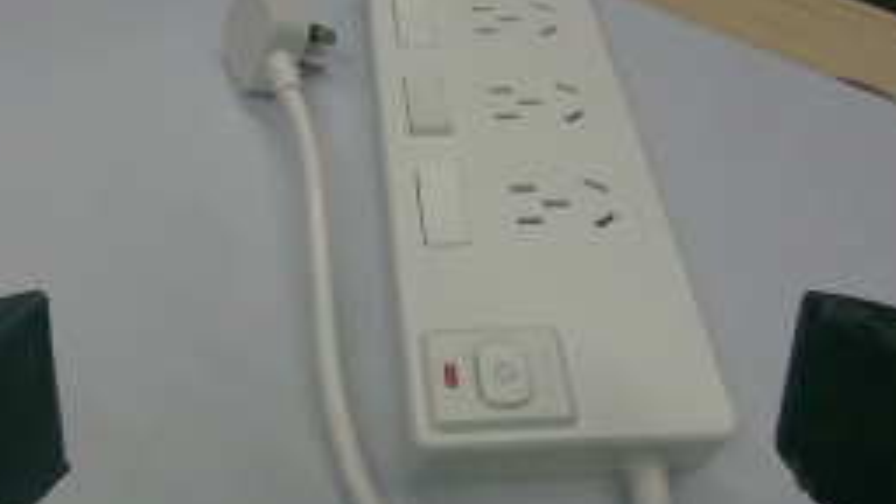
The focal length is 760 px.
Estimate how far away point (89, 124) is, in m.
0.283
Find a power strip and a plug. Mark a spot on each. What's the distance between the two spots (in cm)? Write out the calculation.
Power strip: pixel (561, 369), depth ≈ 20.2 cm
Plug: pixel (267, 26), depth ≈ 27.0 cm
Gap in the image plane ≈ 14.1 cm
Depth gap = 27.0 − 20.2 = 6.8 cm
Distance = √(gap in the image plane² + depth gap²) = √(14.1² + 6.8²) = 15.7 cm
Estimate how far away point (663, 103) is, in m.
0.295
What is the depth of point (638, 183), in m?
0.241
